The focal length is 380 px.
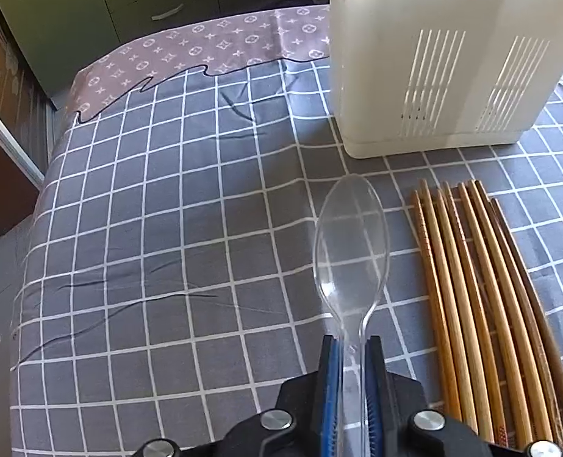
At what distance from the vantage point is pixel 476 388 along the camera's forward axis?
14.9 centimetres

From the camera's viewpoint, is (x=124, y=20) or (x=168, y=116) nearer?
(x=168, y=116)

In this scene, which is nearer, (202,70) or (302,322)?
(302,322)

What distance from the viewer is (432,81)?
0.560ft

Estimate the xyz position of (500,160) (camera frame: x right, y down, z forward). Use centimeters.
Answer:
(14.5, -4.9, 21.9)

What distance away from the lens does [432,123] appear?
7.88 inches

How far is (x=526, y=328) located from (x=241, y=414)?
153 millimetres

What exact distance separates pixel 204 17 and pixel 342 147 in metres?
1.650

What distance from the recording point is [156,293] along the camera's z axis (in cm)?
19.8

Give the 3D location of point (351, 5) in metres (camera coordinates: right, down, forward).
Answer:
(0.025, -0.096, 0.138)

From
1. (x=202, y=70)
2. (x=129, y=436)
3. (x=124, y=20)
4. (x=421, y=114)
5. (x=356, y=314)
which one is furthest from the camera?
(x=124, y=20)

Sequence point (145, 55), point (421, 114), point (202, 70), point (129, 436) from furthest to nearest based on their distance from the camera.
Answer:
point (145, 55), point (202, 70), point (421, 114), point (129, 436)

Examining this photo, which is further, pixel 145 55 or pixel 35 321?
pixel 145 55

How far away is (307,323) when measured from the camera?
0.593ft

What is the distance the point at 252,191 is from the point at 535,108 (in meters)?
0.186

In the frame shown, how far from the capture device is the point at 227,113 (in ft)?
0.858

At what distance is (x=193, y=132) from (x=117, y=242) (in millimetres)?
92

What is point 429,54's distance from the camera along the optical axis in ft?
0.509

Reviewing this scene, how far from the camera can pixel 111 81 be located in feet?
1.014

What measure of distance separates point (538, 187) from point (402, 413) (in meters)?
0.205

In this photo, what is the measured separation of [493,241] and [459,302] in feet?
0.147

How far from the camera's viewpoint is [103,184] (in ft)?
0.802

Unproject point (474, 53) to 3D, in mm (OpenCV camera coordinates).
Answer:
(91, -90, 153)
